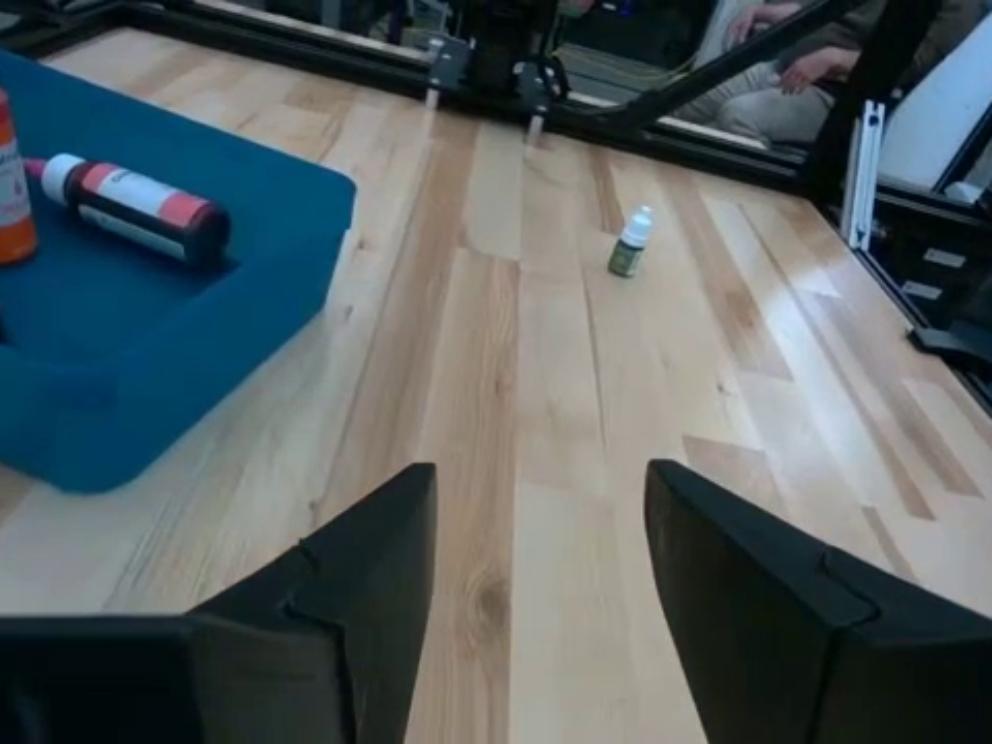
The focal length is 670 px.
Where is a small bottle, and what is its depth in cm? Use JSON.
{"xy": [627, 257], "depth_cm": 46.4}
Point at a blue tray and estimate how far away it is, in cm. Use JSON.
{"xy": [48, 410], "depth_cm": 20.6}
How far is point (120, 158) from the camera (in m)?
0.372
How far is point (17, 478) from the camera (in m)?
0.235
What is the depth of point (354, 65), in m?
0.676
